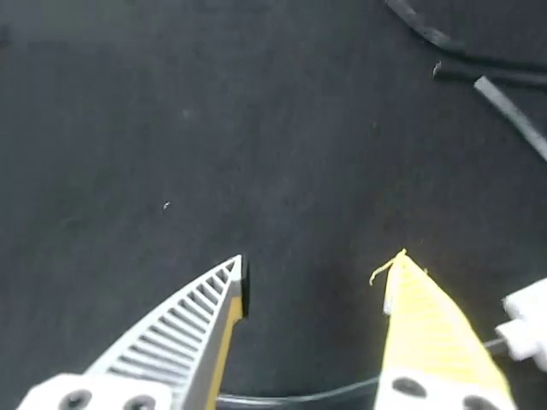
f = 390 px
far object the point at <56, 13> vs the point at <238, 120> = point at <56, 13>
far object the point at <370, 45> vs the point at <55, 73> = point at <55, 73>
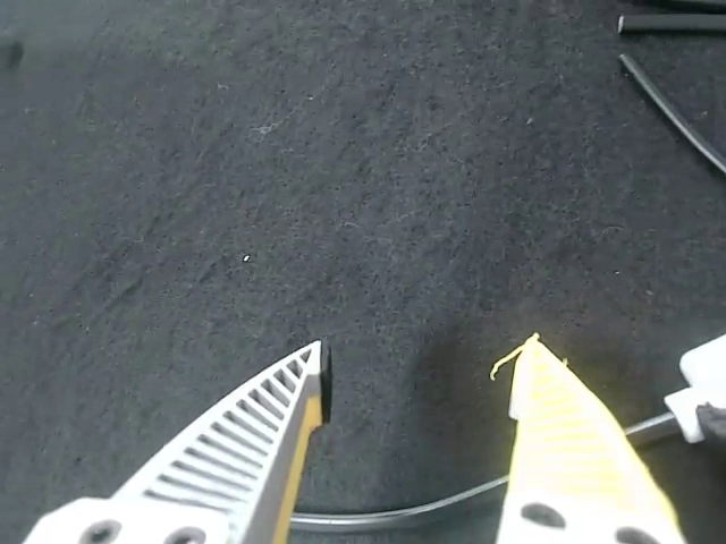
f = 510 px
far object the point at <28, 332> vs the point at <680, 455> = point at <28, 332>
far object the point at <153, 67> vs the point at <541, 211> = point at <153, 67>
